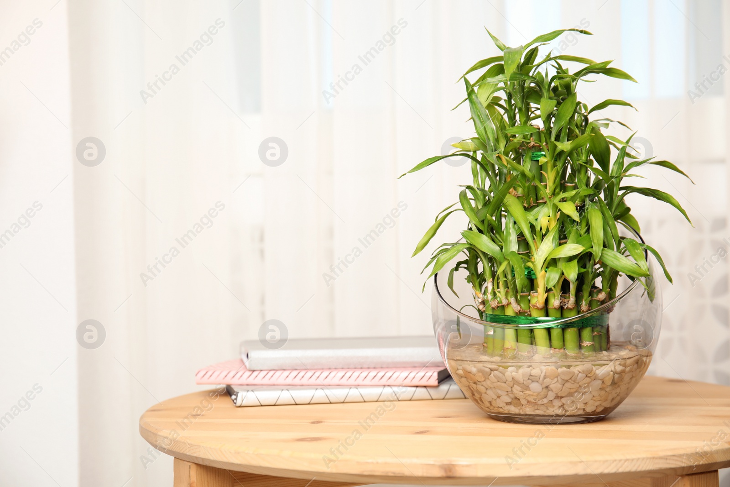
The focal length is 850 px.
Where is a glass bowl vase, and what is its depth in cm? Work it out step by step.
Position in the image: (543, 369)
Opposite edges: (442, 353), (653, 351)
Size in the image = √((653 − 442)² + (353 − 351)²) = 211 px
Actual size ≈ 15.7 cm
Distance from the camera = focal length × actual size / size in the image = 850 × 15.7 / 211 = 63.2 cm
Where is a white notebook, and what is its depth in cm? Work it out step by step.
Position in the image: (339, 395)
Opposite edges: (232, 395), (462, 393)
Size in the image = √((462 − 232)² + (395 − 393)²) = 230 px
Actual size ≈ 20.4 cm
Distance from the camera = focal length × actual size / size in the image = 850 × 20.4 / 230 = 75.4 cm
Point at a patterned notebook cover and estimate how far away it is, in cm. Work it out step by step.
Position in the image: (320, 376)
Opposite edges: (195, 376), (447, 376)
Size in the image = 447 − 195 = 252 px
Actual size ≈ 22.8 cm
Distance from the camera = focal length × actual size / size in the image = 850 × 22.8 / 252 = 76.9 cm
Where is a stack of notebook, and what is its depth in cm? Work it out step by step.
Position in the image: (334, 372)
Opposite edges: (195, 376), (445, 369)
Size in the image = √((445 − 195)² + (376 − 369)²) = 250 px
Actual size ≈ 22.8 cm
Distance from the camera = focal length × actual size / size in the image = 850 × 22.8 / 250 = 77.5 cm
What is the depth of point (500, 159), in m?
0.665
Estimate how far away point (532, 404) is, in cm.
62.6
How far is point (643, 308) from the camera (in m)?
0.642
